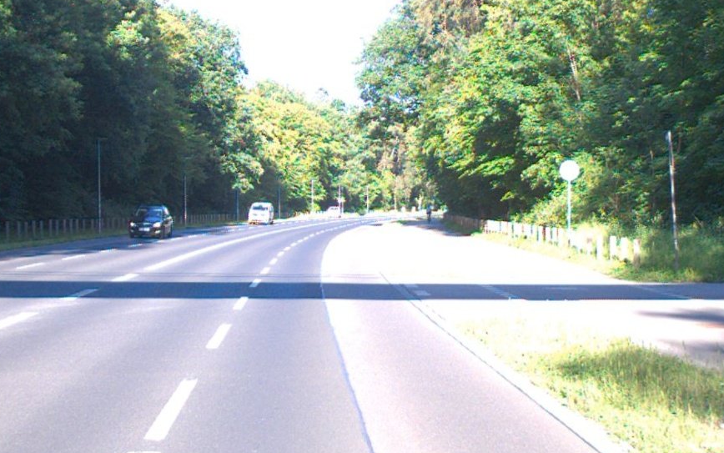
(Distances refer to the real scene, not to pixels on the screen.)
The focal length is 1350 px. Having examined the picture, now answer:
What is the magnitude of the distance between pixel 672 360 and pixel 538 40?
45.2m

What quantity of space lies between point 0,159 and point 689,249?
134ft

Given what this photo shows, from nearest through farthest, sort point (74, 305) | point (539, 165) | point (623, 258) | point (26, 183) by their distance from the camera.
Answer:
1. point (74, 305)
2. point (623, 258)
3. point (539, 165)
4. point (26, 183)

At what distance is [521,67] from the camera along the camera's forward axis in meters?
58.1

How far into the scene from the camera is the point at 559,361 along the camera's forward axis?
1373cm

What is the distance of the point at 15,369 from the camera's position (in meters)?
12.8

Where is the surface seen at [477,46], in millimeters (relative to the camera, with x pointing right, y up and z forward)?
(5498, 8173, 64198)

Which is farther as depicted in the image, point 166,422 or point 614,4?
point 614,4

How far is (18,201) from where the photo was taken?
6652cm

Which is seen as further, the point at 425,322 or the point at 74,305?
the point at 74,305

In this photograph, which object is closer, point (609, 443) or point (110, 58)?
point (609, 443)

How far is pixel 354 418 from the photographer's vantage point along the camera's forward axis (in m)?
10.1

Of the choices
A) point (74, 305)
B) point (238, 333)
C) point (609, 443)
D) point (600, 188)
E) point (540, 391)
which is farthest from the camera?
point (600, 188)

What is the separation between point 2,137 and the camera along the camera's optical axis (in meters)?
65.8

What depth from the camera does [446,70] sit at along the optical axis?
248ft

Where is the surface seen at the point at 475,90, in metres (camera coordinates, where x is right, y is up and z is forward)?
(5.36, 6.08, 63.36)

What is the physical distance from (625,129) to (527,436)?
161 feet

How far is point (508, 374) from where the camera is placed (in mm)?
13124

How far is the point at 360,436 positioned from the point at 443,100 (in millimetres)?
64391

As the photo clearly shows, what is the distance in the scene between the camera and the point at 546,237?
48.7 m

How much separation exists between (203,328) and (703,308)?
8791mm

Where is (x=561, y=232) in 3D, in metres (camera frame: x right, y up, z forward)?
(6.62, -0.19, 45.02)

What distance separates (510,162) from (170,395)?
53.3 m
